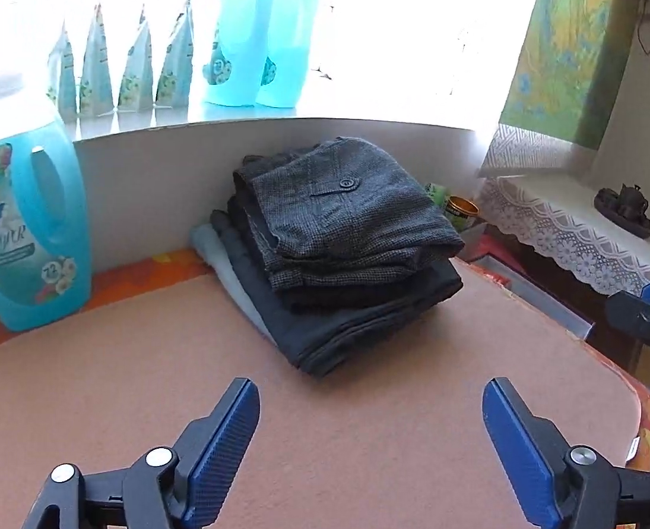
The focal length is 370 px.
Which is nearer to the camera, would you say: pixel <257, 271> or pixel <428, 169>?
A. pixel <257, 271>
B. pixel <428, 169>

A

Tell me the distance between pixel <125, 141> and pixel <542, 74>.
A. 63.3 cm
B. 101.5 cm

B

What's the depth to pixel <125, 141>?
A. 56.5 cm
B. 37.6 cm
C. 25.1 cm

B

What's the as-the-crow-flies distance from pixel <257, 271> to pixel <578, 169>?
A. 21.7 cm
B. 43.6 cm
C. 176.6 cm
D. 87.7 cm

C

